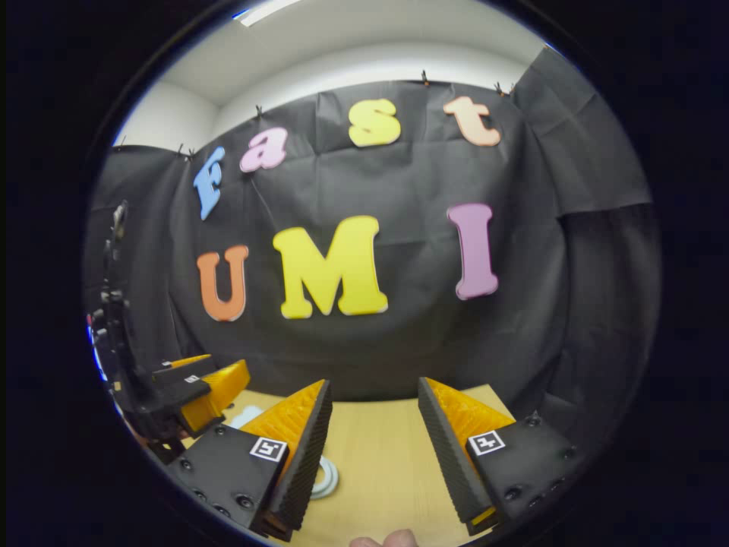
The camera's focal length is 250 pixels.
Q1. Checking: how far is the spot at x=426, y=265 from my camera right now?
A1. about 0.664 metres

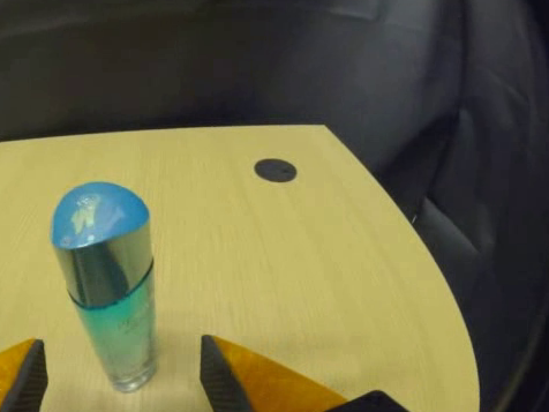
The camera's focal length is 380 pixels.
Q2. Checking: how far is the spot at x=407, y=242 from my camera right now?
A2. about 0.377 metres

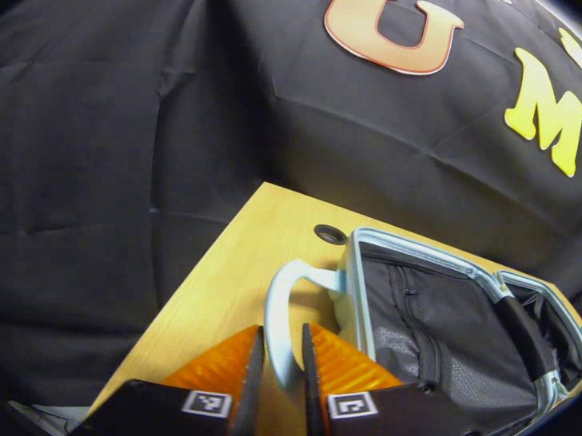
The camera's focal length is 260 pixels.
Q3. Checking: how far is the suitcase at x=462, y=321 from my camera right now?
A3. about 0.190 metres

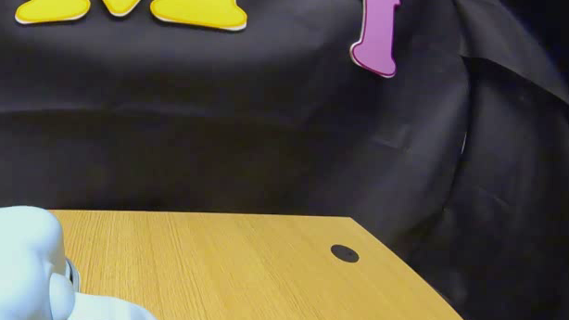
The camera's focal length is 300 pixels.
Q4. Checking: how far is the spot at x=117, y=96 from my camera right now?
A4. about 0.379 metres

